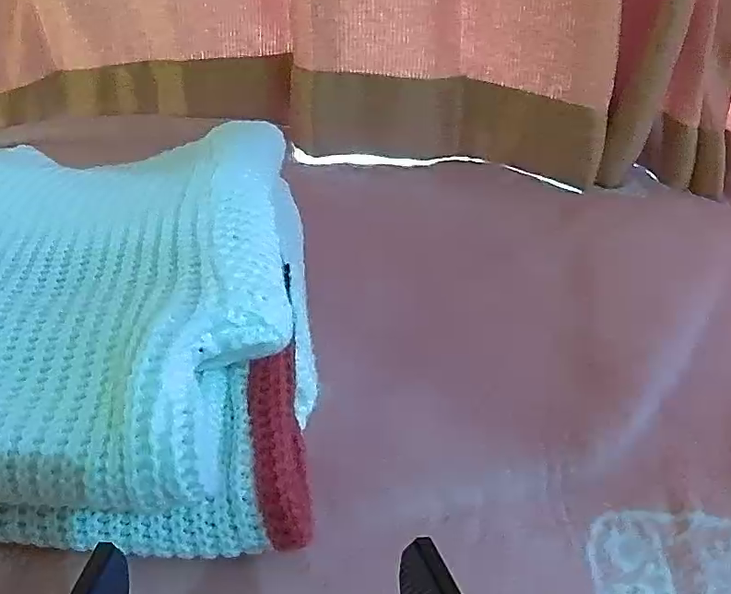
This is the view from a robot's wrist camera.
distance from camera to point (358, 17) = 38.8 centimeters
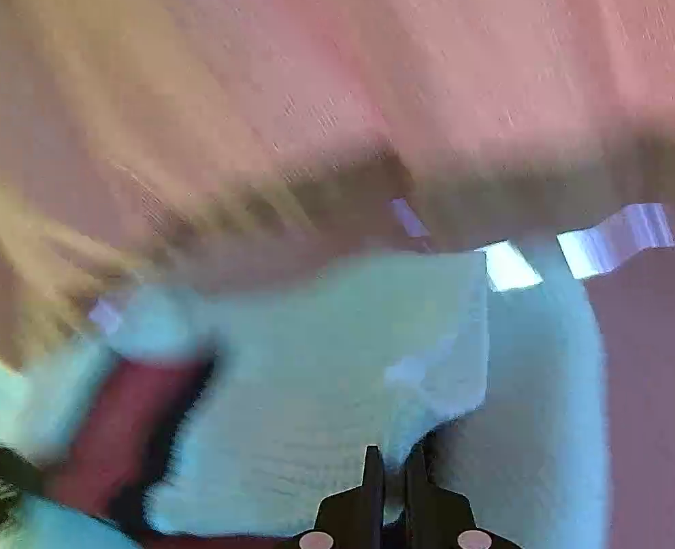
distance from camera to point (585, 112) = 17.3 centimeters
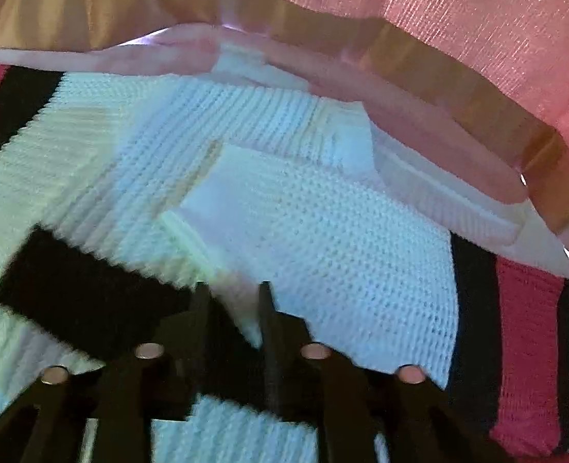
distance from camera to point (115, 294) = 11.8 centimeters
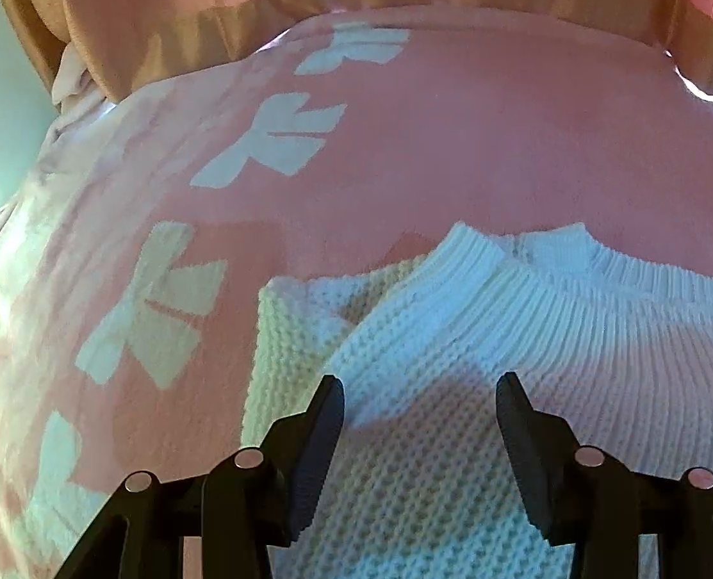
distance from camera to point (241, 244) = 21.6 centimeters
